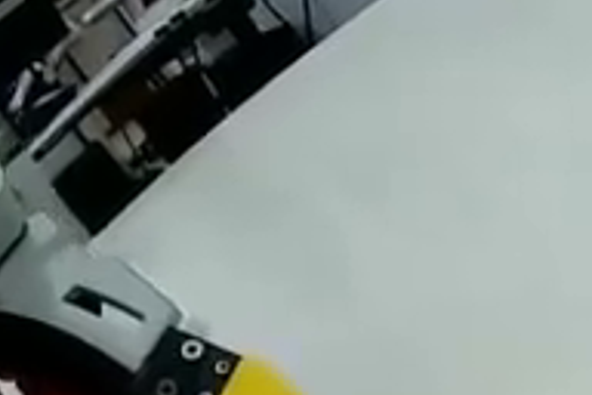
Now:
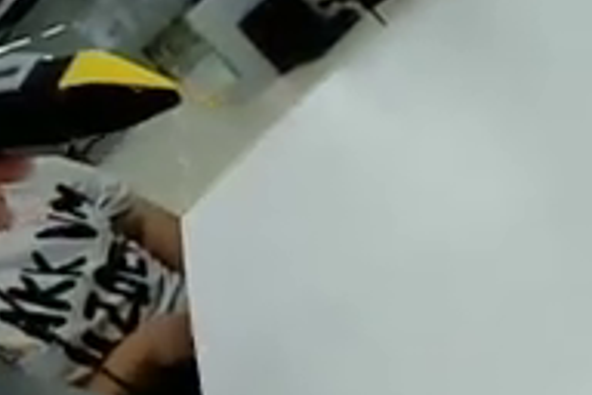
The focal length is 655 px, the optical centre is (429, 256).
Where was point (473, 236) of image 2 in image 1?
hidden
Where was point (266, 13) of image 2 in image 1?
[78, 174]
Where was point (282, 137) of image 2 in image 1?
hidden
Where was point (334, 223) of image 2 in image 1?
hidden
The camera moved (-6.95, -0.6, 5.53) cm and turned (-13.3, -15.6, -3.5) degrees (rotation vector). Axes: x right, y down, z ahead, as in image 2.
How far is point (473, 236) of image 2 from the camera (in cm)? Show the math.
In image 1: hidden, so can't triangulate
Estimated depth ≈ 25.5 cm
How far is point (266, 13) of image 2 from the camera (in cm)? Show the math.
In image 1: (78, 174)
Lens distortion: too large to triangulate
Estimated depth ≈ 372.8 cm
